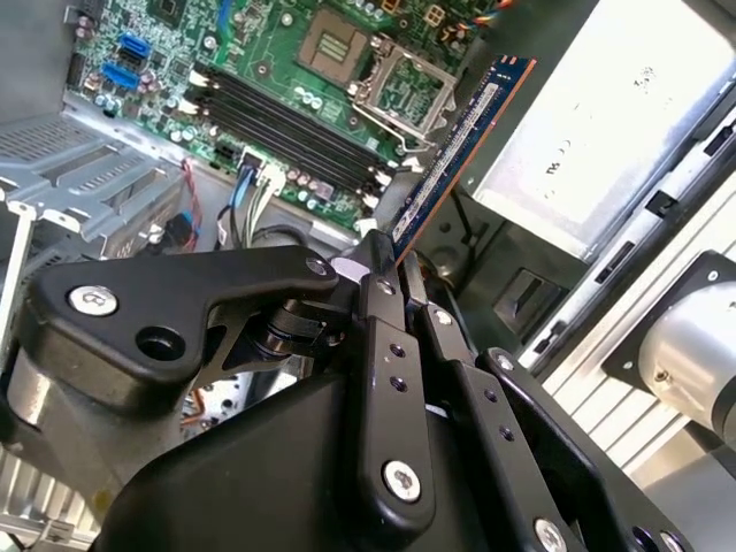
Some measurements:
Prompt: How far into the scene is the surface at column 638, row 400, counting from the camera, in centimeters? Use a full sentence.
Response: The surface at column 638, row 400 has a depth from the camera of 53.9 cm.

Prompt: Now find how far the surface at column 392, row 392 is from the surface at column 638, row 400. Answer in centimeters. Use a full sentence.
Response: From the surface at column 638, row 400 to the surface at column 392, row 392 it is 57.5 cm.

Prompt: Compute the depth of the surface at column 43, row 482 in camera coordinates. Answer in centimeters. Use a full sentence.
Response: Looking through the camera, the surface at column 43, row 482 is about 54.3 cm away.

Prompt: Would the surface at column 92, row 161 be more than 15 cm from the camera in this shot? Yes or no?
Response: yes

